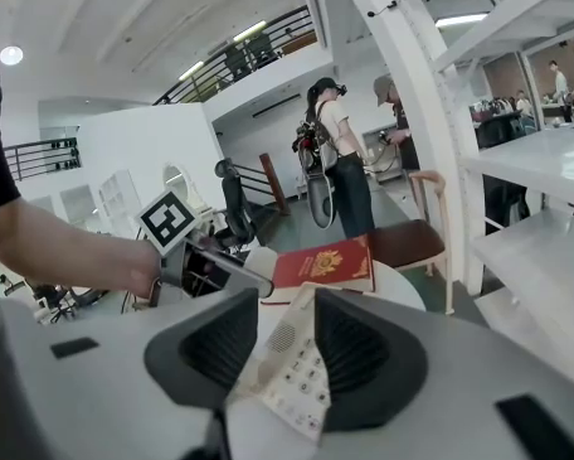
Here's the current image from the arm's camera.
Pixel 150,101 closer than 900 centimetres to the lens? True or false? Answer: true
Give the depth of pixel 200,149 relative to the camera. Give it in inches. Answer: roughly 80.8 inches
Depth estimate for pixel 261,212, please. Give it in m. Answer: roughly 3.789 metres
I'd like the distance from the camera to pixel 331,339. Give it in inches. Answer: roughly 3.9 inches
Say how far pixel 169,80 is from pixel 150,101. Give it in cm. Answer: roughly 97.3 centimetres
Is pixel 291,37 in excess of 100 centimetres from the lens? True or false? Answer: true
